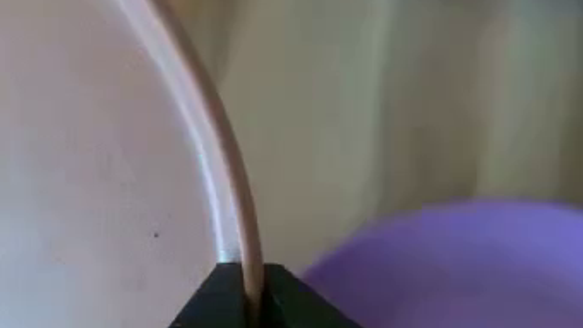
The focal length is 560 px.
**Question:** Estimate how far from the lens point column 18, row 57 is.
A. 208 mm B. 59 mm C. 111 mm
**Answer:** C

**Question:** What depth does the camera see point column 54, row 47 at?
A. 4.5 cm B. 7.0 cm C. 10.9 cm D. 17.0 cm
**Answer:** C

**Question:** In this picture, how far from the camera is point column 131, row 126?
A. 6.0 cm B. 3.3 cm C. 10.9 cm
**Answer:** C

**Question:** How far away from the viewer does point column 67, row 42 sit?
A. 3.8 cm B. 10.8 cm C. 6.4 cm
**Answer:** B

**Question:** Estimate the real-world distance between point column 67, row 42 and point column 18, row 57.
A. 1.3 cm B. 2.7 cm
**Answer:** A

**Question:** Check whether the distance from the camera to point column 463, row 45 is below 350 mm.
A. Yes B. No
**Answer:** A

